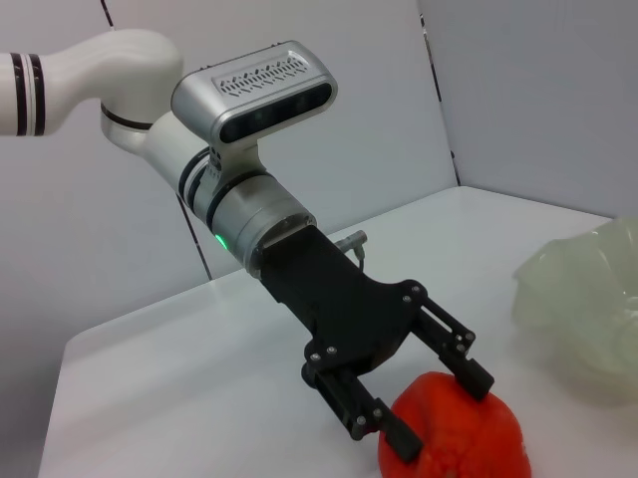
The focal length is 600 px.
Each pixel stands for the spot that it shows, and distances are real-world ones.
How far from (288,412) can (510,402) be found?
16.9 cm

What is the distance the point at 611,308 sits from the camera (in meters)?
0.453

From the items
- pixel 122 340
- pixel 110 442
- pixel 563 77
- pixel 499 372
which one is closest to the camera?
pixel 499 372

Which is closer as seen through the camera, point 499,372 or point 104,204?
point 499,372

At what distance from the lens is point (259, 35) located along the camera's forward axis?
798mm

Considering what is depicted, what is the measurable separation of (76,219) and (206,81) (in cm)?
53.0

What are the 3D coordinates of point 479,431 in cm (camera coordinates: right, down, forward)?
(7.8, 9.6, 30.6)

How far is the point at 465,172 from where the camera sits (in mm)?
913

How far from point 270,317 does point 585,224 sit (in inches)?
13.91

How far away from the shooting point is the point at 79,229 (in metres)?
0.789

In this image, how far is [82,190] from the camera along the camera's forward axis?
2.560 ft

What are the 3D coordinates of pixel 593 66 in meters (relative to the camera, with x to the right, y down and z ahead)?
(0.259, -0.169, 0.590)

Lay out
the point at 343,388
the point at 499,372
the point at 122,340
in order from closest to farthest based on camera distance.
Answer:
the point at 343,388, the point at 499,372, the point at 122,340

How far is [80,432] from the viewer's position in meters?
0.543

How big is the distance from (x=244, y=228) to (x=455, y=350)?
0.144 meters

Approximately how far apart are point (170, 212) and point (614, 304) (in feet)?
1.862

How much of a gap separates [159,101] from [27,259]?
0.432m

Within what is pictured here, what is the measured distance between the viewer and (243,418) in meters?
0.485

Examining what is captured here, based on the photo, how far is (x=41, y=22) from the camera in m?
0.724

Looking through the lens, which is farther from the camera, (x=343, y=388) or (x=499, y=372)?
(x=499, y=372)

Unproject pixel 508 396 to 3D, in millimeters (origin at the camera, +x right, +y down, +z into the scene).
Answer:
(124, 106, 413)

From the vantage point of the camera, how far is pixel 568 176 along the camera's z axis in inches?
27.09

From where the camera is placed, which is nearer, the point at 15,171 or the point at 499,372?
the point at 499,372
